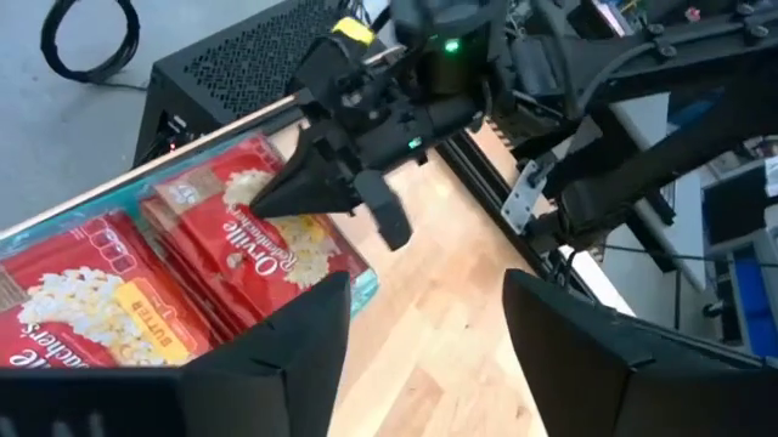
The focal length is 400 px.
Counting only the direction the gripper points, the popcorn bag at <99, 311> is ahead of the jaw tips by 0.105m.
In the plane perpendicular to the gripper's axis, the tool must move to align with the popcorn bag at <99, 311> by 0.187m to the left and 0.075m down.
